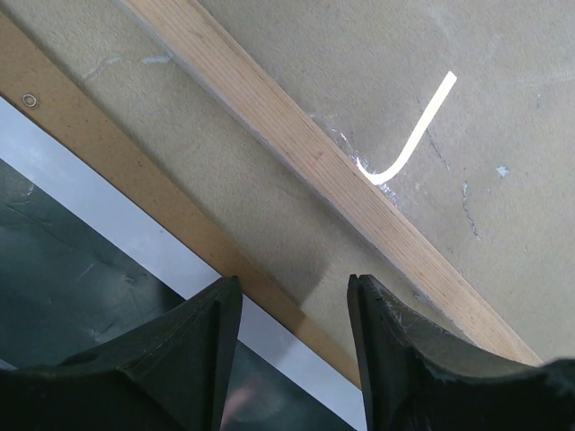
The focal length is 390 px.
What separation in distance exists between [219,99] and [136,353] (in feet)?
0.314

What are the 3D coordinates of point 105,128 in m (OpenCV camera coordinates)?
(-0.062, -0.030, 0.137)

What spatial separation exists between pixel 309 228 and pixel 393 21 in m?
0.090

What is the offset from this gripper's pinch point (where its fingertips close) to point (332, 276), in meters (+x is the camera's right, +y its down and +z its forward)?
(0.016, 0.000, 0.019)

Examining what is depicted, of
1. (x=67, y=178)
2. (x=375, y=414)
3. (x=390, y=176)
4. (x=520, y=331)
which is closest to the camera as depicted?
(x=375, y=414)

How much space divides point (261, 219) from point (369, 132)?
2.25 inches

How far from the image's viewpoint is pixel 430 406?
58 millimetres

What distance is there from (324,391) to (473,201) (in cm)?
11.2

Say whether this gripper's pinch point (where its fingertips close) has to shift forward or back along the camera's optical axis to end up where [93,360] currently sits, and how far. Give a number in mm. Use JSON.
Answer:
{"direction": "back", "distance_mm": 76}

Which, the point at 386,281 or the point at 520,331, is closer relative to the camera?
the point at 386,281

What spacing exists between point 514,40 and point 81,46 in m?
0.173

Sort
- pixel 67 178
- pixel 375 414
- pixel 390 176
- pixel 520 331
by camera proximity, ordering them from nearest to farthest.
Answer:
pixel 375 414, pixel 67 178, pixel 390 176, pixel 520 331

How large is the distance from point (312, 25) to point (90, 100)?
0.084 metres

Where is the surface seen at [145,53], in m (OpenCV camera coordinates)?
(-0.049, -0.056, 0.138)

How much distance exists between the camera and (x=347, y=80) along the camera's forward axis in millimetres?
153

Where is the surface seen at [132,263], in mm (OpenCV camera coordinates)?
(-57, 18, 148)

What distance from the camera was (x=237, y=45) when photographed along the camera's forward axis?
14.0cm

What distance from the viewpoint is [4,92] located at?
0.130 m

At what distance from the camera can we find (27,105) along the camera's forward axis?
0.429 feet

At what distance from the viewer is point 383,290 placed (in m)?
0.121

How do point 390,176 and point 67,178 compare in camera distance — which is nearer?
point 67,178

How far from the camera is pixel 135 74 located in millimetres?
139

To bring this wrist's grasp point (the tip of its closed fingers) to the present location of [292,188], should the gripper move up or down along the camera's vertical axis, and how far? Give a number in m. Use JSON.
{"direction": "up", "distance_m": 0.037}

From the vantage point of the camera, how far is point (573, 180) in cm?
18.2

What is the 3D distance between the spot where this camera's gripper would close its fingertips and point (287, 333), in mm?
30

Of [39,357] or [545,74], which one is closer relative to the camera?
[39,357]

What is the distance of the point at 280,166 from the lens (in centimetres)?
15.4
